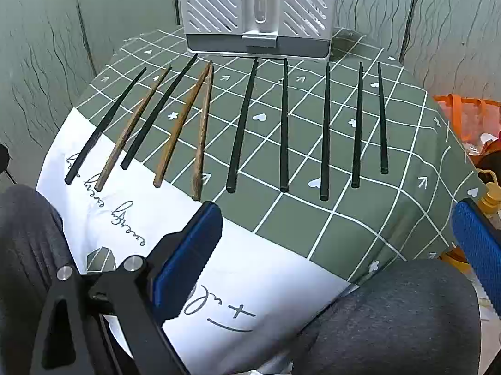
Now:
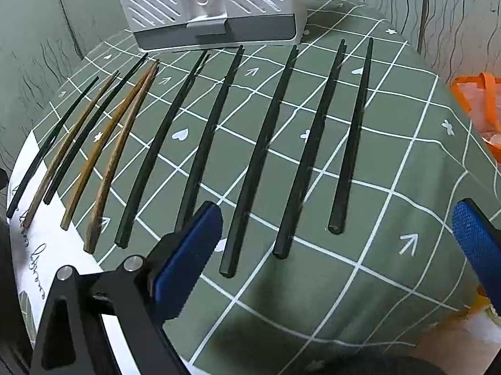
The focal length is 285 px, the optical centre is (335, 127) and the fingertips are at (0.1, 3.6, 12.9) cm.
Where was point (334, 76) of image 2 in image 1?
[361, 87]
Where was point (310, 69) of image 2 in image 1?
[343, 81]
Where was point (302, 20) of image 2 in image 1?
[329, 44]
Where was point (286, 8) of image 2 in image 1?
[326, 35]
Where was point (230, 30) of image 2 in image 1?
[278, 45]
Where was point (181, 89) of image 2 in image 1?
[248, 85]
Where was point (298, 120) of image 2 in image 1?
[344, 113]
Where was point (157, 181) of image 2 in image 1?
[251, 147]
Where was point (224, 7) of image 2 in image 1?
[277, 27]
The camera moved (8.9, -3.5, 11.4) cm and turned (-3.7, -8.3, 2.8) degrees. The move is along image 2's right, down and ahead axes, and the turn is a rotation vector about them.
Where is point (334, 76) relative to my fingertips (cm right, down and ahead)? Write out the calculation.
Same point in image 1: (361, 87)
Lens distortion: small
Corrected for the turn = (361, 87) rotated by (3.7, 8.3, -2.8) degrees = (401, 65)
Disparity in x = 401 - 334 = 67 px
Pixels from centre = 401 - 335 = 66 px
Depth = (focal length * move right - pixels from centre * move ahead) / disparity = (285 * 8.9 - 66 * 11.4) / 67 = (2536.5 - 752.4) / 67 = 1784.1 / 67 = 26.6 cm
Right of the camera = (x - centre x) * depth / focal length = (334 - 335) * 26.6 / 285 = -0.1 cm
Down from the camera = (y - centre y) * depth / focal length = (76 - 127) * 26.6 / 285 = -4.8 cm
Offset = (right, down, depth) - fingertips = (-0.1, -4.8, 26.6) - (0.1, 3.6, 12.9) = (-0.2, -8.4, 13.7) cm
If I closed now, would that point be between the fingertips? no
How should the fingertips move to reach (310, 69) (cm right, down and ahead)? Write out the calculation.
Same point in image 1: (343, 81)
Lens distortion: small
Corrected for the turn = (343, 81) rotated by (3.7, 8.3, -2.8) degrees = (382, 60)
Disparity in x = 382 - 310 = 72 px
Pixels from centre = 382 - 335 = 47 px
Depth = (focal length * move right - pixels from centre * move ahead) / disparity = (285 * 8.9 - 47 * 11.4) / 72 = (2536.5 - 535.8) / 72 = 2000.7 / 72 = 27.8 cm
Right of the camera = (x - centre x) * depth / focal length = (310 - 335) * 27.8 / 285 = -2.4 cm
Down from the camera = (y - centre y) * depth / focal length = (69 - 127) * 27.8 / 285 = -5.7 cm
Offset = (right, down, depth) - fingertips = (-2.4, -5.7, 27.8) - (0.1, 3.6, 12.9) = (-2.5, -9.3, 14.9) cm
If I closed now, would that point be between the fingertips? no
